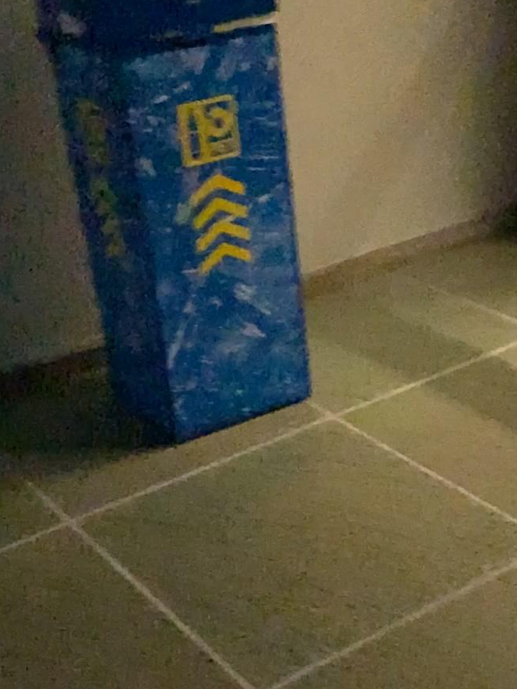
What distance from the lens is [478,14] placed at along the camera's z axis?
3.68 metres

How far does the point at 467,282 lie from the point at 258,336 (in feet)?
3.05

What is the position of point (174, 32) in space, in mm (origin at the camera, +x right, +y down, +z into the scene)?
(-164, -615, 2579)

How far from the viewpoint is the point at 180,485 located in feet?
8.84

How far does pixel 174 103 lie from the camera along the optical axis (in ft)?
8.60

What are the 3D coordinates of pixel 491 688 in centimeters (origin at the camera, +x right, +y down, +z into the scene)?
(37, 56, 199)

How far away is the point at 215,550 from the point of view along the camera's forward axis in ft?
8.04

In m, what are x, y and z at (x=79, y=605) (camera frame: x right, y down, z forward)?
(-0.33, 0.48, 2.34)

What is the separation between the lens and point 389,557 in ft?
7.75

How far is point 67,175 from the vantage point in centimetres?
297

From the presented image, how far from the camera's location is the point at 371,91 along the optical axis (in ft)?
11.7

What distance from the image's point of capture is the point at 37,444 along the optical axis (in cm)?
294

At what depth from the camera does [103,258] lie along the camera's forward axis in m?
2.91
